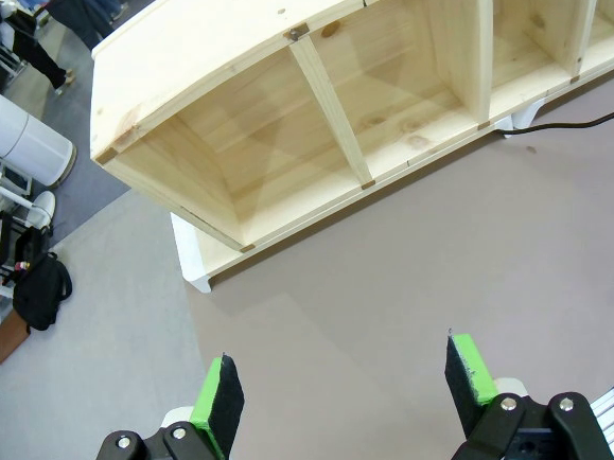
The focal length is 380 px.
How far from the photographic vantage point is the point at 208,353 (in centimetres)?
57.3

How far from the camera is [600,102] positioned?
0.487 metres

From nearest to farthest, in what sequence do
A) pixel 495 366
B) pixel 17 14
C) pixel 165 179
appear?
pixel 165 179 < pixel 495 366 < pixel 17 14

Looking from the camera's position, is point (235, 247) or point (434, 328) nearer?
point (434, 328)

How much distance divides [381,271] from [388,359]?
122 mm

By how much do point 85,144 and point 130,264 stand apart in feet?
4.034

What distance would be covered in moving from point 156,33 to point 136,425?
5.774 feet

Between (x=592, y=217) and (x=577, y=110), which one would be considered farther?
(x=577, y=110)

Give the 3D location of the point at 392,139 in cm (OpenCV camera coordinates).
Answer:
(11.9, -12.6, 51.5)

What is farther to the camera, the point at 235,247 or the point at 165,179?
the point at 235,247

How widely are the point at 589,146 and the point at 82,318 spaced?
7.499 ft

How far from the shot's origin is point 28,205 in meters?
2.214

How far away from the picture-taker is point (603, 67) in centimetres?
44.5

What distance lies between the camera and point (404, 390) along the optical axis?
45.8 centimetres

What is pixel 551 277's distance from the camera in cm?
43.9

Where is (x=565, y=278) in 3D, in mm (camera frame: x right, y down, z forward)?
(347, 61, 431)

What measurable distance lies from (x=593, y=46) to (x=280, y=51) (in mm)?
508

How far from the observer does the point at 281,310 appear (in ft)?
1.828

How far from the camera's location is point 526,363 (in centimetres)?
41.4

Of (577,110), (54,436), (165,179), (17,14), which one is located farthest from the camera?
(17,14)

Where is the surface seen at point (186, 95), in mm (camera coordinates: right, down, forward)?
(-97, -109, 287)

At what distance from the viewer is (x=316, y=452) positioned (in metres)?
0.464

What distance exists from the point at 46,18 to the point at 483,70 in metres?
6.341
